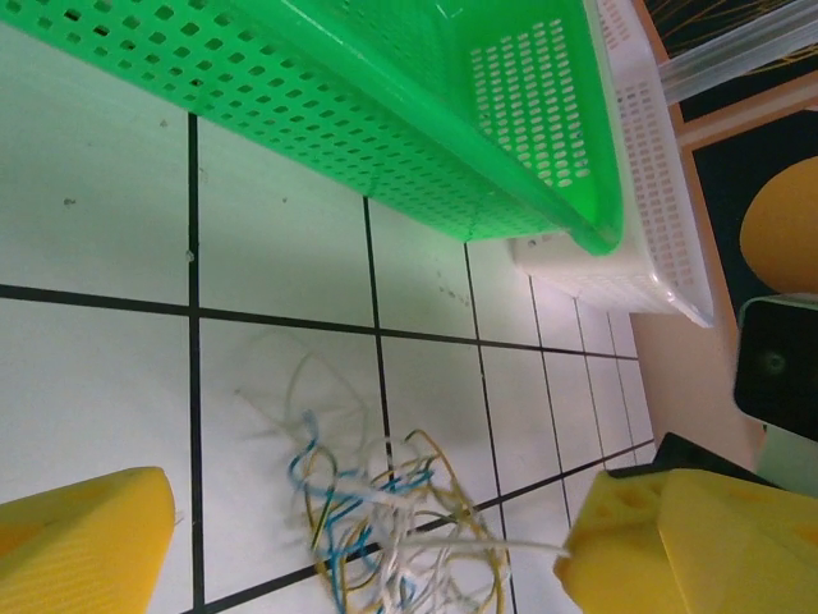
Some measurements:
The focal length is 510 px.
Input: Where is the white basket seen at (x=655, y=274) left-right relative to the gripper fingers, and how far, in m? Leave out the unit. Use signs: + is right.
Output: 0.156
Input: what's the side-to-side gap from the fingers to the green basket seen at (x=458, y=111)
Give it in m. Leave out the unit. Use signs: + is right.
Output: 0.015
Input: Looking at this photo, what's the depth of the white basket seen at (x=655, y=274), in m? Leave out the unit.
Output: 0.321
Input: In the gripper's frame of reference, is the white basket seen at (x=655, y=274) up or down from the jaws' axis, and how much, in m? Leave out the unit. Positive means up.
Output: -0.050
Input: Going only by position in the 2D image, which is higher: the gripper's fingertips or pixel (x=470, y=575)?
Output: the gripper's fingertips
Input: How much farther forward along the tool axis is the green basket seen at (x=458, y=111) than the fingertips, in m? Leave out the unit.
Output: 0.106
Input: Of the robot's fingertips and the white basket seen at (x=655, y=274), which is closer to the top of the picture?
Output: the white basket seen at (x=655, y=274)
